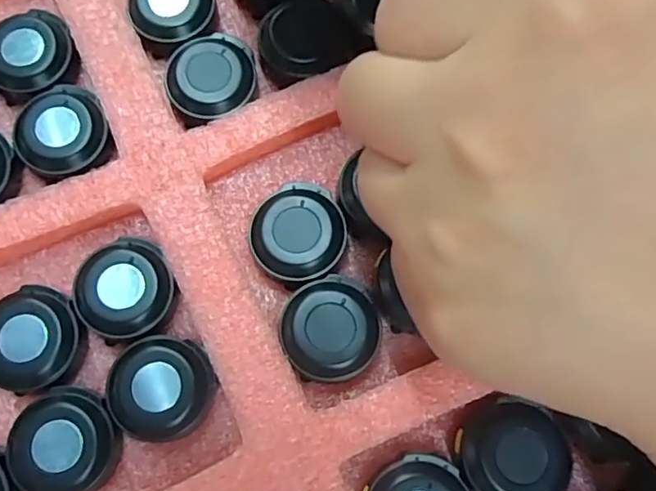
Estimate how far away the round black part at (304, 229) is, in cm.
18.0
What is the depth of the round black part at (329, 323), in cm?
17.2
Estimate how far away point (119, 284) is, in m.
0.170
